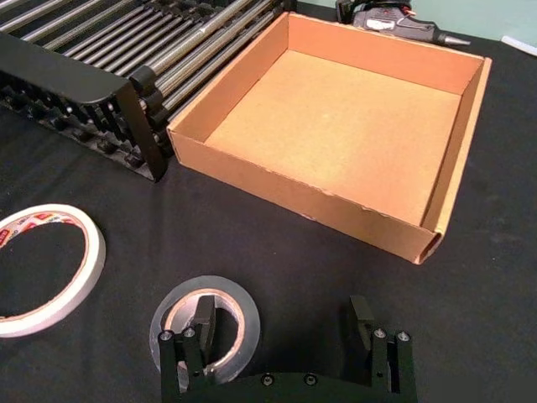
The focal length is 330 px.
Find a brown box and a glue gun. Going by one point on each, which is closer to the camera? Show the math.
Brown box: at (294, 189), depth ≈ 22.2 cm
Glue gun: at (394, 20), depth ≈ 34.7 cm
Depths: 22.2 < 34.7
Closer: brown box
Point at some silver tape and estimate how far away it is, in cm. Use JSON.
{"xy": [249, 306], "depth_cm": 19.0}
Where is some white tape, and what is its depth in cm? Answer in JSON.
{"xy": [50, 264], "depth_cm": 22.7}
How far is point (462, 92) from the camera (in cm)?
31.1
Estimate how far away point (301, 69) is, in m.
0.35
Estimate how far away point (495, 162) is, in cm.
26.5
